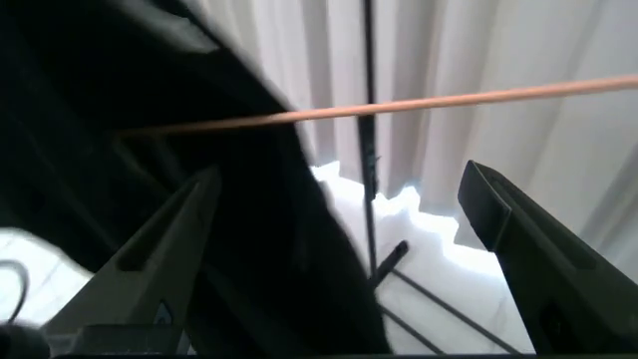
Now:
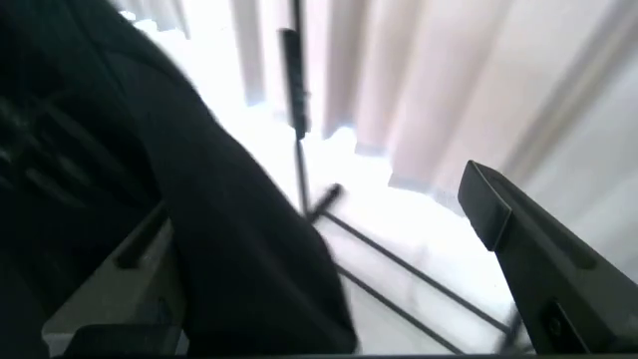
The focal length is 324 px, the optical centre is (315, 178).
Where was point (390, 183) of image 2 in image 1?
[456, 241]
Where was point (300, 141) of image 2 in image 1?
[371, 201]
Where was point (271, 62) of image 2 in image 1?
[340, 125]
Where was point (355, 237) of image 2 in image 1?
[422, 296]
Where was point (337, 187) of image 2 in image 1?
[404, 244]
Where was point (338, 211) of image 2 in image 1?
[405, 268]
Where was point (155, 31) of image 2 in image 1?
hidden
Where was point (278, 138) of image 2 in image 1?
[345, 194]
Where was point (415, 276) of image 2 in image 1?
[489, 342]
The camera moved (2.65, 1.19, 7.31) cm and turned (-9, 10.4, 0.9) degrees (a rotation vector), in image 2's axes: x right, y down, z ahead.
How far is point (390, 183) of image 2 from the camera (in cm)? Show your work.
In image 1: (456, 241)
Lens distortion: small
With the camera's turn undone = (456, 241) rotated by (9, -10.4, -0.9) degrees = (389, 185)
Shift in y = 185 - 183 = 2 px, too small to triangulate
Depth by eye: about 120.6 cm
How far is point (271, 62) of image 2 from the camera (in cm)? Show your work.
In image 1: (340, 125)
Lens distortion: small
With the camera's turn undone = (340, 125) rotated by (9, -10.4, -0.9) degrees = (279, 71)
Shift in y = 71 - 62 = 9 px, too small to triangulate
Depth by eye: about 130.0 cm
